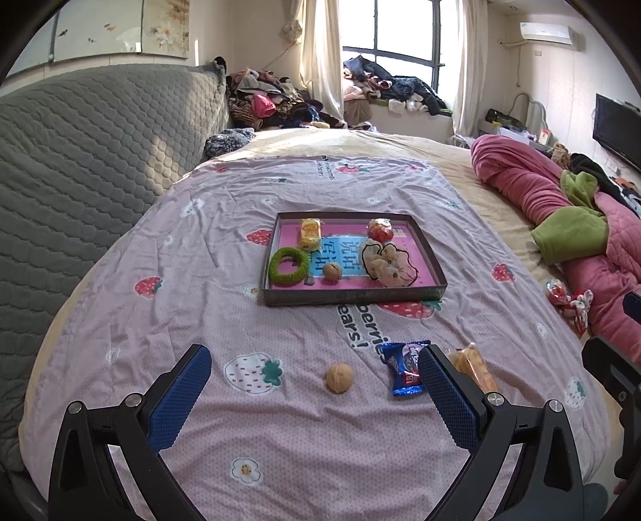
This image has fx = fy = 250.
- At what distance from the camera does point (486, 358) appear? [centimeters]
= 28.6
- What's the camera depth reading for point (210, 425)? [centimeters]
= 23.0
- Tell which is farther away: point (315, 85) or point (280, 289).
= point (315, 85)
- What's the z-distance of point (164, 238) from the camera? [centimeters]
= 50.4
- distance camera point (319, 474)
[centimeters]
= 19.4
